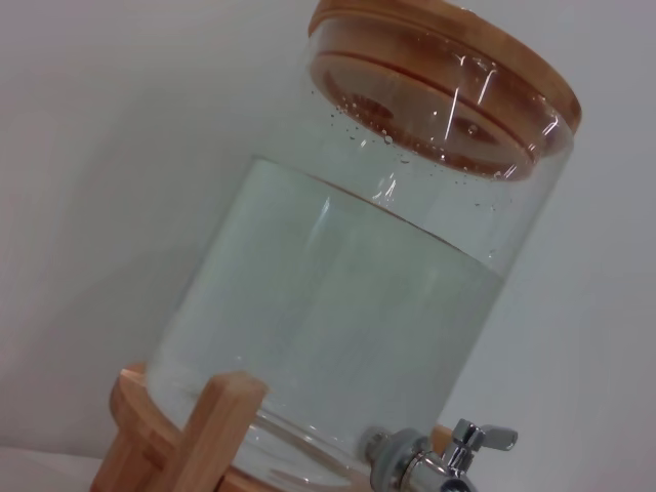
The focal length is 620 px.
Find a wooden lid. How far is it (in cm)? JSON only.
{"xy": [451, 83], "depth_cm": 27.0}
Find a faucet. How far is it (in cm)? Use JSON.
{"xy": [451, 457], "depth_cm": 27.0}
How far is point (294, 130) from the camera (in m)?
0.289
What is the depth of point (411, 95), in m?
0.277
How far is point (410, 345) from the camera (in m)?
0.278
